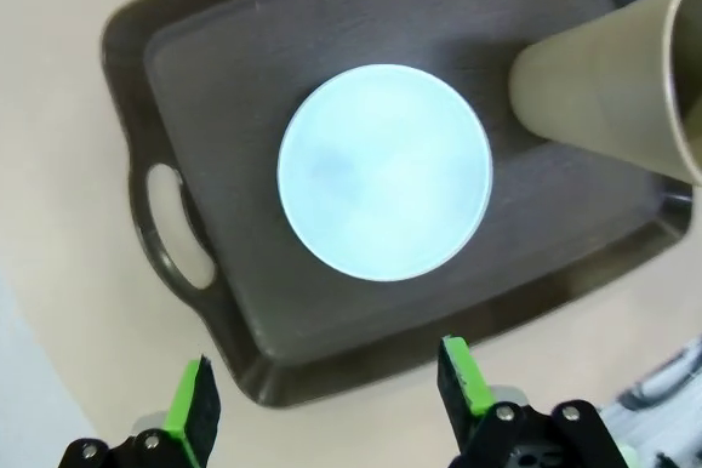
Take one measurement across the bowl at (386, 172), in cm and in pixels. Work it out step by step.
Real span ≈ 12.6 cm
Edges: (308, 96), (461, 248)
Span in pixels = √((461 − 308)² + (248 − 96)²) = 216 px
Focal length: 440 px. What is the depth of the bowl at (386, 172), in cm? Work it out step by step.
Depth = focal length × real span / span in pixels = 440 × 12.6 / 216 = 25.7 cm
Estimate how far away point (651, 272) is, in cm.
33.4
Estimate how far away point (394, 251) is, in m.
0.252
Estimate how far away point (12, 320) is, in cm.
32.6
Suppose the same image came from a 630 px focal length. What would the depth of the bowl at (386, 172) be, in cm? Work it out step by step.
Depth = focal length × real span / span in pixels = 630 × 12.6 / 216 = 36.8 cm
